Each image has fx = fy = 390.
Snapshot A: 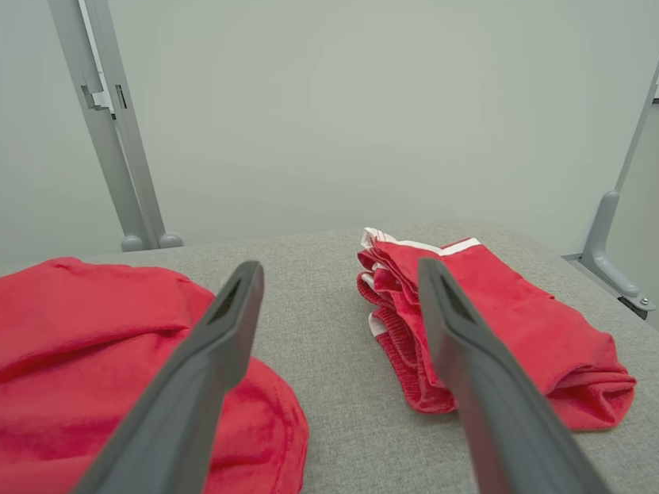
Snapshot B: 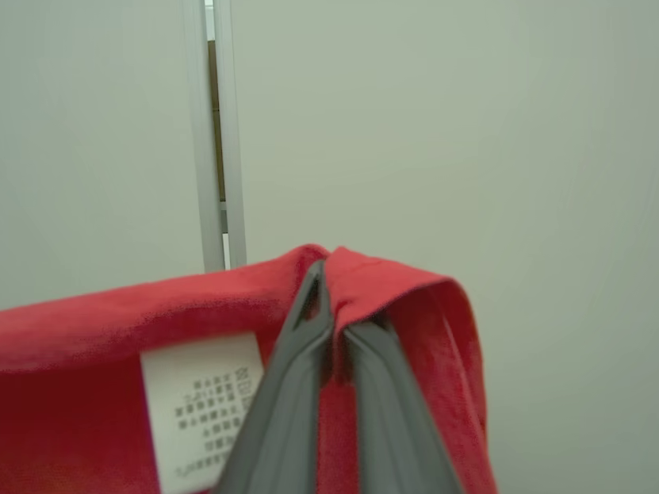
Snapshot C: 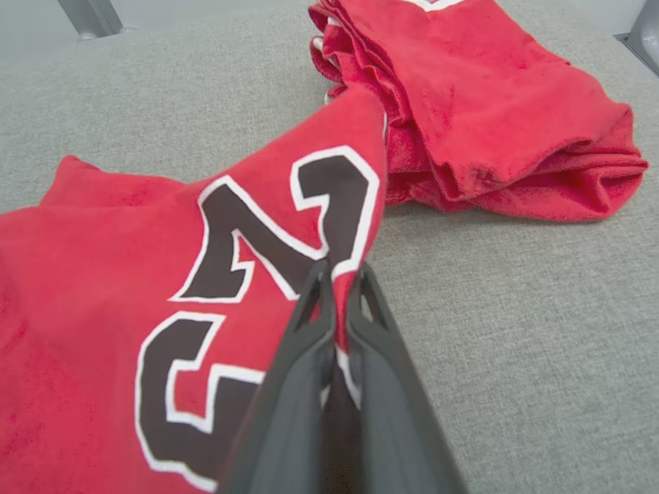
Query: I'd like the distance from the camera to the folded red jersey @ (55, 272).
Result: It's about 16.1 centimeters away.
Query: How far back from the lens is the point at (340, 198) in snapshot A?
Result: That's 74.8 centimeters.
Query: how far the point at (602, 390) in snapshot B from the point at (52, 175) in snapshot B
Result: I'd say 114.7 centimeters.
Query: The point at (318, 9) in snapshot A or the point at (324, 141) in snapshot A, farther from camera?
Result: It would be the point at (324, 141) in snapshot A.
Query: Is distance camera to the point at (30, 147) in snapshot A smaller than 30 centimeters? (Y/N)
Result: N
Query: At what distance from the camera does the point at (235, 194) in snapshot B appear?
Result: About 72.7 centimeters from the camera.
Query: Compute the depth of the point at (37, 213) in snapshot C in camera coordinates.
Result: I'd estimate 18.0 centimeters.
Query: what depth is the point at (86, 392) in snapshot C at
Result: Around 14.0 centimeters.
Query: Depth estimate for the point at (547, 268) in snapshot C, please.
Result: Roughly 18.7 centimeters from the viewpoint.
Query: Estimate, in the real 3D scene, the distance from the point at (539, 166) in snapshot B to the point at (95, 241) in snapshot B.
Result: 84.8 centimeters
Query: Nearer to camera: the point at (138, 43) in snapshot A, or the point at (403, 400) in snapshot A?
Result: The point at (403, 400) in snapshot A sits closer.
